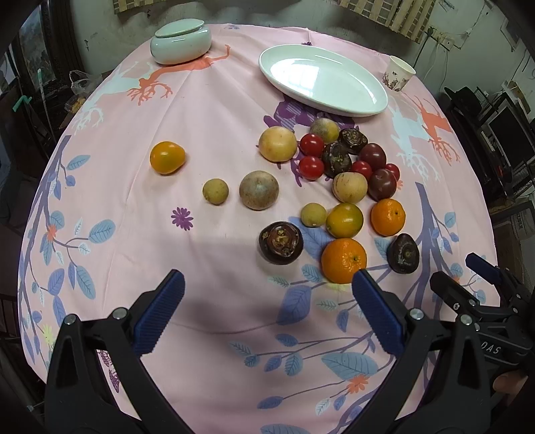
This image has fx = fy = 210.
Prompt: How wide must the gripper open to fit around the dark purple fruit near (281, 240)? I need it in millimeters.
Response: 41mm

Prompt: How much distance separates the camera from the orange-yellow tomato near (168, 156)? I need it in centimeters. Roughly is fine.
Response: 20cm

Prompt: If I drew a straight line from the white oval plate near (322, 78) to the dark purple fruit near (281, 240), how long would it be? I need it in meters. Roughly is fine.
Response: 0.34m

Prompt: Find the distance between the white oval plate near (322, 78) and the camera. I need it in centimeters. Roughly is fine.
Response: 33cm

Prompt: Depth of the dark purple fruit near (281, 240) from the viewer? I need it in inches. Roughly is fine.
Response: 8in

